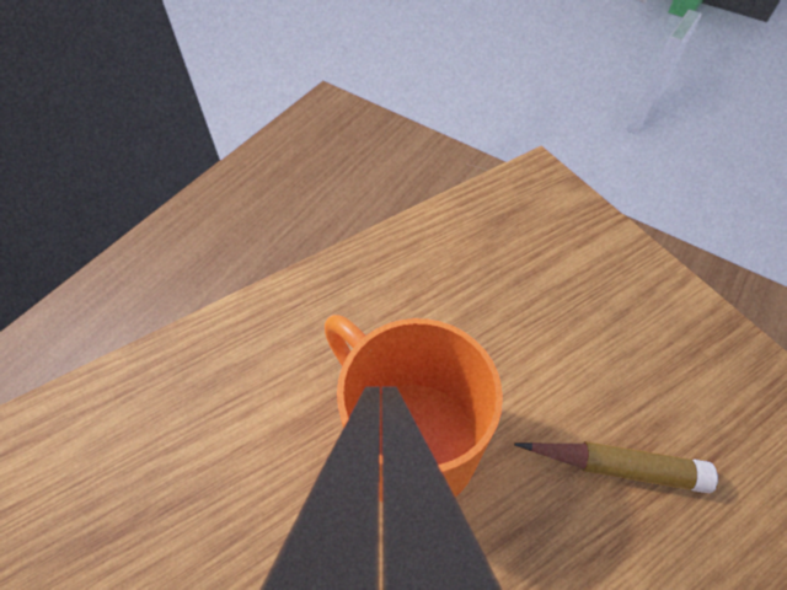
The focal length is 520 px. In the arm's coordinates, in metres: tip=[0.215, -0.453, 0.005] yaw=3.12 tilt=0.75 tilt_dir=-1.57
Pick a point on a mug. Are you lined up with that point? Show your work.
Mug: pixel (428, 384)
Where the gripper would land if lowered straight down: (384, 463)
Gap right in the picture ≈ 0.028 m
Gap up in the picture ≈ 0.070 m
Picture right, in the arm's axes = (cos(yaw), sin(yaw)) = (cos(3.12), sin(3.12)) = (-1.000, 0.022)
Picture up, in the arm's axes = (-sin(yaw), cos(yaw)) = (-0.022, -1.000)
Move = gap right * picture right + gap up * picture up = 0.028 * (-1.000, 0.022) + 0.070 * (-0.022, -1.000) = (-0.030, -0.069) m
Target = tip + move = (0.215, -0.453) + (-0.030, -0.069) = (0.185, -0.522) m
Distance to move = sqrt((-0.030)^2 + (-0.069)^2) = 0.075 m
Lined up (within 0.02 m)? 0.075 >= 0.02, so no
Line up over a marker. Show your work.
Marker: pixel (631, 464)
Where the gripper would land if lowered straight down: (384, 463)
Gap right in the picture ≈ 0.139 m
Gap up in the picture ≈ 0.016 m
Picture right, in the arm's axes = (cos(yaw), sin(yaw)) = (cos(3.12), sin(3.12)) = (-1.000, 0.022)
Picture up, in the arm's axes = (-sin(yaw), cos(yaw)) = (-0.022, -1.000)
Move = gap right * picture right + gap up * picture up = 0.139 * (-1.000, 0.022) + 0.016 * (-0.022, -1.000) = (-0.139, -0.013) m
Target = tip + move = (0.215, -0.453) + (-0.139, -0.013) = (0.076, -0.466) m
Distance to move = sqrt((-0.139)^2 + (-0.013)^2) = 0.140 m
Lined up already (within 0.02 m)? 0.140 >= 0.02, so no
